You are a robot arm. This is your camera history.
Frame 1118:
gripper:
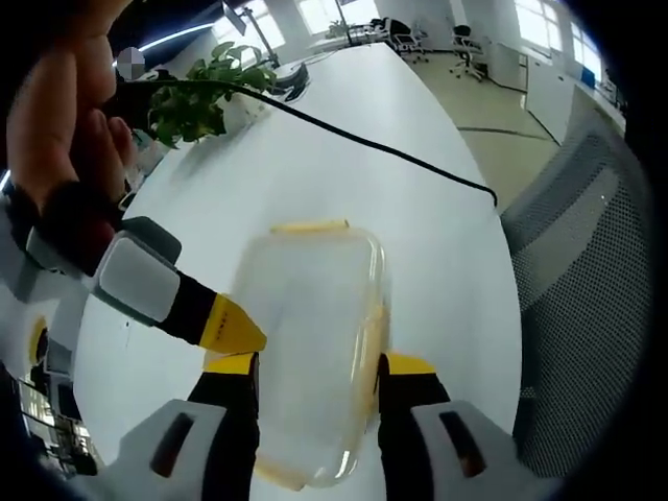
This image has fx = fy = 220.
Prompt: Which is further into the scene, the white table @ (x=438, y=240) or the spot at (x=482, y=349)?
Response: The white table @ (x=438, y=240)

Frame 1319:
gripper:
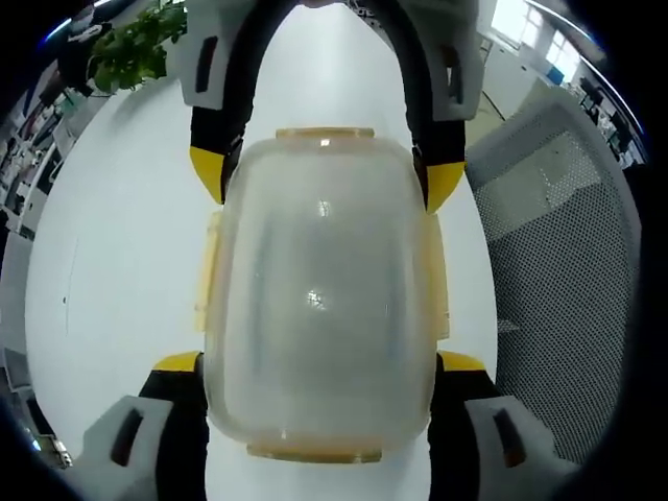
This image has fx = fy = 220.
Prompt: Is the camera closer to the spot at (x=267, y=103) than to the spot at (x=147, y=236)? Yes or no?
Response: No

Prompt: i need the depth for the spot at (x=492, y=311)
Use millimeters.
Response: Approximately 155 millimetres

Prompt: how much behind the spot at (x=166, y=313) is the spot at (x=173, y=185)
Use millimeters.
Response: Approximately 45 millimetres

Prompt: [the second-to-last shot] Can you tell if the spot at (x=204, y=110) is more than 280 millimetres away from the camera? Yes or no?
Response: Yes

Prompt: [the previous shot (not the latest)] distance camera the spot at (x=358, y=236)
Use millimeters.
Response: Approximately 232 millimetres

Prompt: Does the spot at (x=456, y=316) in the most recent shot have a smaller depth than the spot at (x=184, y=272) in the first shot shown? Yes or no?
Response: Yes

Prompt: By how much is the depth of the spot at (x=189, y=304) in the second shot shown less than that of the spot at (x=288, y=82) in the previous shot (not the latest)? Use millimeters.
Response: 449 millimetres

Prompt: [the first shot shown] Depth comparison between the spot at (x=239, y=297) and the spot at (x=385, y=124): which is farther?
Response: The spot at (x=385, y=124)

